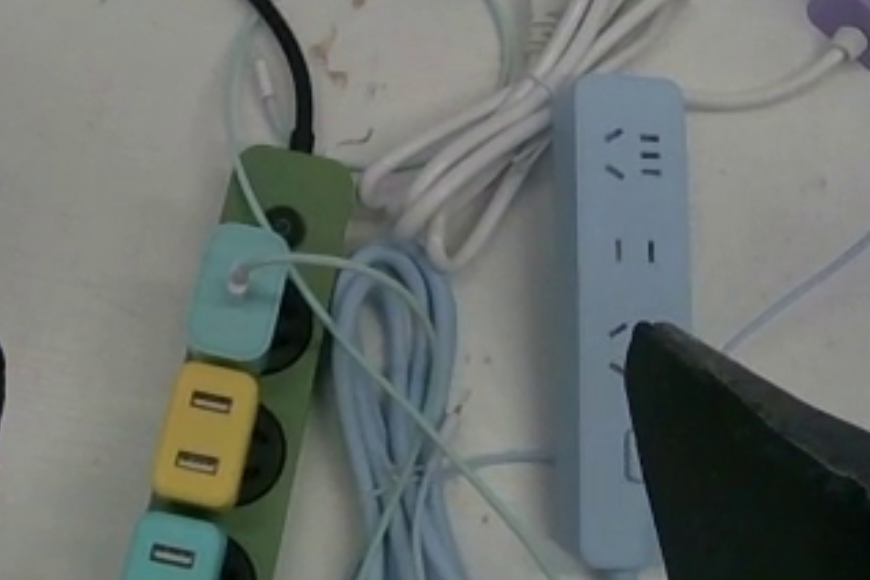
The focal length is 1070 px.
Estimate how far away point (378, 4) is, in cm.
45.4
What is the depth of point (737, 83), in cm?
46.1
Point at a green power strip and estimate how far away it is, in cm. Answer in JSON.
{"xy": [307, 192], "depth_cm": 39.3}
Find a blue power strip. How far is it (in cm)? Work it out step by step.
Pixel: (616, 124)
Endpoints: (621, 77), (624, 567)
Size in pixels = √((624 - 621)² + (567 - 77)²) = 490 px
Real size ≈ 17.3 cm
Depth = focal length × real size / size in pixels = 1070 × 17.3 / 490 = 37.8 cm
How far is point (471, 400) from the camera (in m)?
0.402
